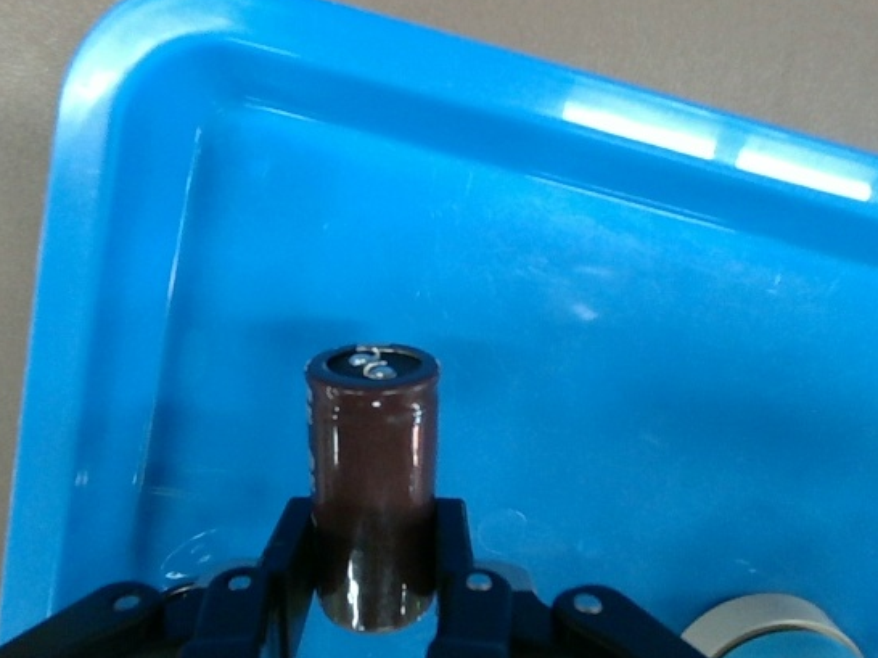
[request] If the camera pans right, does the tray at (x=660, y=290) leave the frame earlier or later than whatever is at the centre right now?
[reply] later
[request] Does the part of the tray at (x=660, y=290) fall inside the right half of the frame?
[reply] yes
